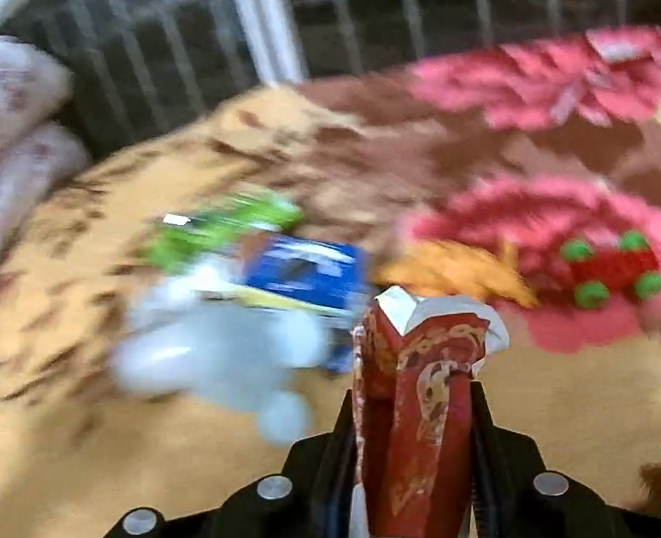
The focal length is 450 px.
measured depth of the spot at pixel (647, 425): 6.6 inches
the spot at pixel (589, 503) range from camera: 2.5 inches
direct distance the spot at pixel (647, 425)–the spot at pixel (573, 269): 4.2 inches
range to the spot at pixel (192, 104): 32.9 inches
distance between the spot at pixel (319, 50) and the spot at pixel (455, 66): 10.5 inches
the spot at pixel (573, 269) depth from viewpoint: 9.5 inches
measured distance the spot at pixel (266, 500) to the spot at pixel (192, 104): 34.8 inches
